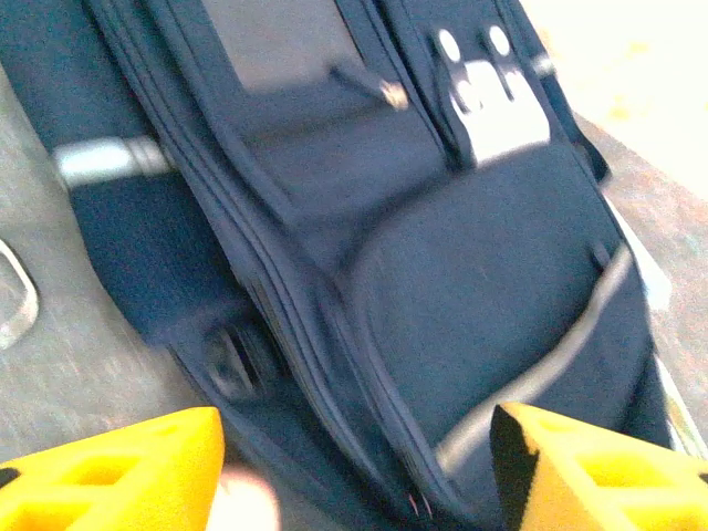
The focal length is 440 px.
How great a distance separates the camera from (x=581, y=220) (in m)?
0.286

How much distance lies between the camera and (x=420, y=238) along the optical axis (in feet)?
0.699

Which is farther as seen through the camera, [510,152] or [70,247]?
[510,152]

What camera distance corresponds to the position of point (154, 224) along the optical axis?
0.597ft

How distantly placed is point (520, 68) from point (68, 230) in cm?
31.5

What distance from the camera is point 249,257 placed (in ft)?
0.578

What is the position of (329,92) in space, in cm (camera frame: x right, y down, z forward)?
(-1.0, -9.0, 22.4)

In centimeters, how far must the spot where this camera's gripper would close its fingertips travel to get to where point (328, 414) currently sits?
9.4

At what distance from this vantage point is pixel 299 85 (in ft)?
0.706

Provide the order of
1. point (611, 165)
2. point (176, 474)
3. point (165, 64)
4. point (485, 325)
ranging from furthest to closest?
point (611, 165) → point (485, 325) → point (165, 64) → point (176, 474)

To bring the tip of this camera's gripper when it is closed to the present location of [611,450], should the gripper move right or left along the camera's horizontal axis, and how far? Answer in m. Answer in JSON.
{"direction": "right", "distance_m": 0.041}

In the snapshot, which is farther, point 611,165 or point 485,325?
point 611,165

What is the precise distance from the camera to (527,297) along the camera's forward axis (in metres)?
0.239

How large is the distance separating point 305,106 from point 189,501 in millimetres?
181

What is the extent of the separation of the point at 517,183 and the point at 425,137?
0.219ft

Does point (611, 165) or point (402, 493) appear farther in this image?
point (611, 165)

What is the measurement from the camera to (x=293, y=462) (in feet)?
0.598

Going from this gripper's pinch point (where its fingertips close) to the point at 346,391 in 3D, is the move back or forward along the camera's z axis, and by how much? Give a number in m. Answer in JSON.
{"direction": "forward", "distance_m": 0.091}

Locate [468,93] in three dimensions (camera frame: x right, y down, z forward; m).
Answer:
(0.077, -0.111, 0.277)

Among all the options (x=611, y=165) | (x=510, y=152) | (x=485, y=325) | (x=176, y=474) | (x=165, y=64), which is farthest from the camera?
(x=611, y=165)

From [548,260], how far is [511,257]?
3.1 cm

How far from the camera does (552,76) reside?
0.352 metres

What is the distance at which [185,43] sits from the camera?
186mm

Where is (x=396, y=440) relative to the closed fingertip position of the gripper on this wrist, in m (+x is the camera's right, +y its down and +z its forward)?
(0.019, 0.038, 0.089)

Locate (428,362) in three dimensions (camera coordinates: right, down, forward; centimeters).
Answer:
(3.6, 4.3, 19.8)

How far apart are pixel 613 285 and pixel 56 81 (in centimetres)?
31.9

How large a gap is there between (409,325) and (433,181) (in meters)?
0.086
